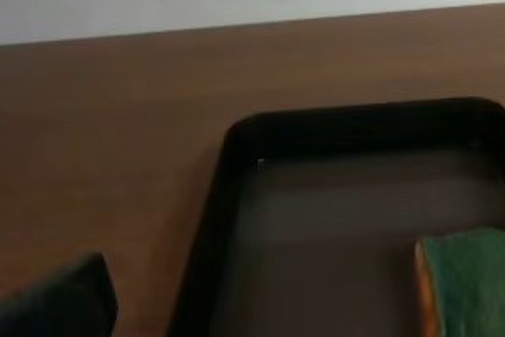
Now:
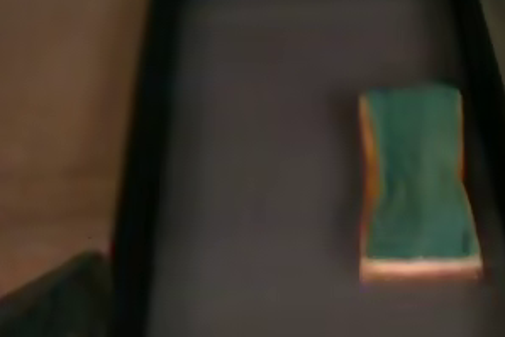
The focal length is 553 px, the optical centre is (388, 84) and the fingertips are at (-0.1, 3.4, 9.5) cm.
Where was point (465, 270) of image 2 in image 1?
out of view
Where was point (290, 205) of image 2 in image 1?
out of view
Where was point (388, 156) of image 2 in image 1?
[446, 297]
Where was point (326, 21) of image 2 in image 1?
[380, 186]
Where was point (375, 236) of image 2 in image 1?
out of view
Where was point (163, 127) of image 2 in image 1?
[219, 283]
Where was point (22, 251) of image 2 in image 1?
out of view
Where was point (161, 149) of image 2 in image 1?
[215, 303]
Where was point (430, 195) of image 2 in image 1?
[493, 333]
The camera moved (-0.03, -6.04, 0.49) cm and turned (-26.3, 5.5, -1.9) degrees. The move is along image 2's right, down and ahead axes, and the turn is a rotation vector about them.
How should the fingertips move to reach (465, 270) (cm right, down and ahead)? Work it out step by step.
Match in image 1: out of view, so can't triangulate
Estimated depth ≈ 24.9 cm
Right of the camera = (x - centre x) × depth / focal length = (465 - 388) × 24.9 / 553 = 3.5 cm
Down from the camera = (y - centre y) × depth / focal length = (270 - 84) × 24.9 / 553 = 8.4 cm
From the fingertips = (right, down, depth) - fingertips = (3.5, 8.4, 24.9) - (-0.1, 3.4, 9.5) = (3.6, 5.0, 15.4) cm
Between the fingers? no
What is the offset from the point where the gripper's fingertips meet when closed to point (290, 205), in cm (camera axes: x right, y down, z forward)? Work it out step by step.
Match in image 1: out of view, so can't triangulate
Estimated depth ≈ 28.0 cm
Right of the camera = (x - centre x) × depth / focal length = (290 - 388) × 28.0 / 553 = -5.0 cm
Down from the camera = (y - centre y) × depth / focal length = (205 - 84) × 28.0 / 553 = 6.1 cm
From the fingertips = (right, down, depth) - fingertips = (-5.0, 6.1, 28.0) - (-0.1, 3.4, 9.5) = (-4.9, 2.7, 18.5) cm
Between the fingers? no
